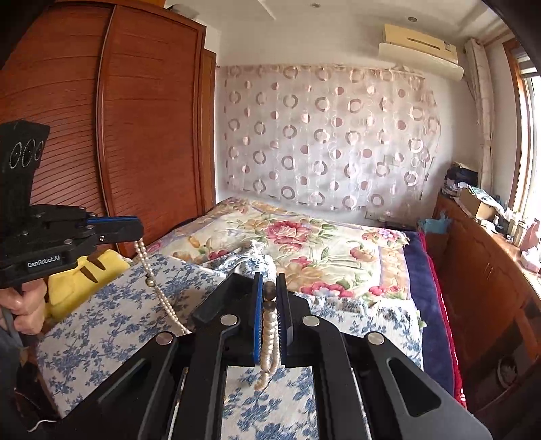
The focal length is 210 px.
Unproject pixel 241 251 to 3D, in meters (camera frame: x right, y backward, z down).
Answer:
(-0.136, -1.004, 0.113)

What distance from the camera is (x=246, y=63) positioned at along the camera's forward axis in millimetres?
1718

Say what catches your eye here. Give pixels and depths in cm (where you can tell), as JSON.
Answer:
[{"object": "bed", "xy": [118, 314], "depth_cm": 31.8}, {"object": "pearl necklace", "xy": [158, 291]}]

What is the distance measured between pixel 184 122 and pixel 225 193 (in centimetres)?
137.7

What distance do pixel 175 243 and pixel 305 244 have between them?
2.253 feet

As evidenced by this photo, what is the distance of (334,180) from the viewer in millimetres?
1964

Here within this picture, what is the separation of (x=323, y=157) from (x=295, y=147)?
11.99 inches

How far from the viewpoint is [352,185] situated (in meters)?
1.917

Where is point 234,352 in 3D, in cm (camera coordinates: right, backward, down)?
(-1.3, -6.6, 4.6)

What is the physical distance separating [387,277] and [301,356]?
39.01 inches

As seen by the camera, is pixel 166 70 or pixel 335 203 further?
pixel 335 203

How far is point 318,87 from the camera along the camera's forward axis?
5.331 feet

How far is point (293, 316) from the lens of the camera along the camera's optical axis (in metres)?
0.086

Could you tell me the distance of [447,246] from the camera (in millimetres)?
1272

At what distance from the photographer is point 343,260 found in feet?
3.281

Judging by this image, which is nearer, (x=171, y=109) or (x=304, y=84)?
(x=171, y=109)

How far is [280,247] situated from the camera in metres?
1.098

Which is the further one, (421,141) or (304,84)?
(304,84)
